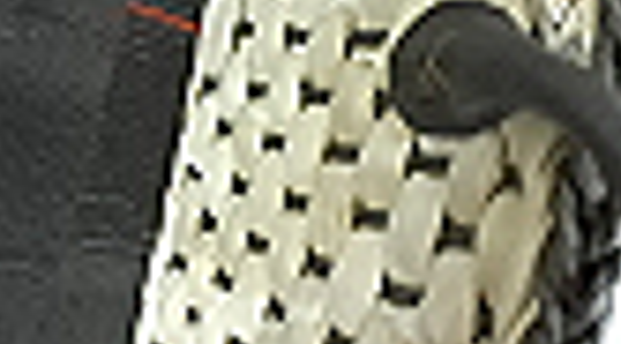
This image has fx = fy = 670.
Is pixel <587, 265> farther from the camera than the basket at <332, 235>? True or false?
false

